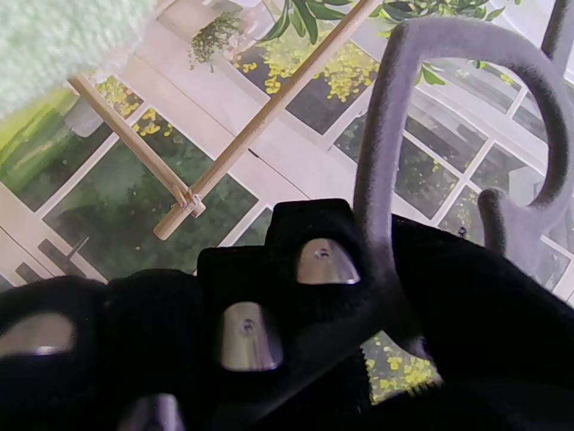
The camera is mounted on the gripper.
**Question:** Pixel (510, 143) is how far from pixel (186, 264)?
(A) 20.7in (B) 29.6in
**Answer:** A

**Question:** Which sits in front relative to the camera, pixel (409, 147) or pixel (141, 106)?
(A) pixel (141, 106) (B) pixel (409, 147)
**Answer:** A

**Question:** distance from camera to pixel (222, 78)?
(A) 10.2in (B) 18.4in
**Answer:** B

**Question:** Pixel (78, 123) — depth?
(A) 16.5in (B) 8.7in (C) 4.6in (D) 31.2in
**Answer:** A

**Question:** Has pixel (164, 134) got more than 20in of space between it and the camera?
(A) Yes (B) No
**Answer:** B

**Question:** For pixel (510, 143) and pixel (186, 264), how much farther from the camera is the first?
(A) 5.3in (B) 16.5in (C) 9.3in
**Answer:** A

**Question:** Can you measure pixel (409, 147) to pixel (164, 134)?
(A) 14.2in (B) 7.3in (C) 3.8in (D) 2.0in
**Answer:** A

